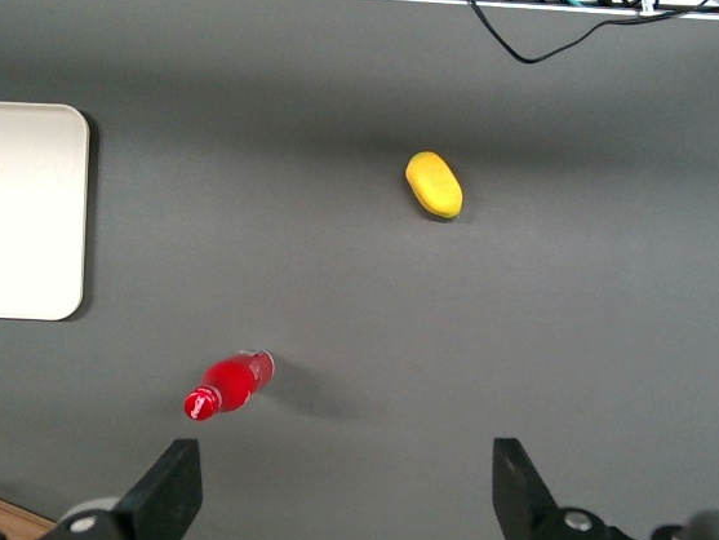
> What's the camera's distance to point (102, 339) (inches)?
Estimated at 25.7 in.
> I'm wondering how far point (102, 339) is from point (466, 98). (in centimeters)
54.1 cm
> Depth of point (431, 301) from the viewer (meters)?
0.629 m or so.
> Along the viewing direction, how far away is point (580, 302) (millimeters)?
Close to 620 mm.
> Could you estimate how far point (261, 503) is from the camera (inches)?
Estimated at 25.7 in.
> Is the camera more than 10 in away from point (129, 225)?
yes
